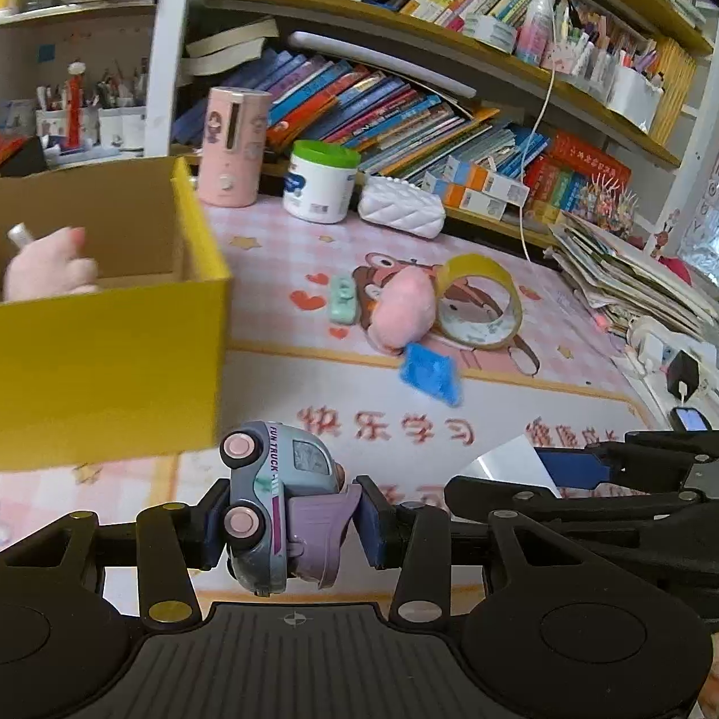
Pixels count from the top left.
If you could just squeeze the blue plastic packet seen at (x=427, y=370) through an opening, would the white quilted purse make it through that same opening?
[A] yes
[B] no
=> B
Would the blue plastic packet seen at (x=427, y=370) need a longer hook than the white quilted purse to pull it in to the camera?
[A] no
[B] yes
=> A
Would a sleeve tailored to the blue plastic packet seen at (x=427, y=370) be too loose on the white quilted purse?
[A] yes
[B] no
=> B
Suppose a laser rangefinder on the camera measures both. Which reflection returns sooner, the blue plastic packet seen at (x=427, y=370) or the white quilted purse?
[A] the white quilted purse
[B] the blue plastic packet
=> B
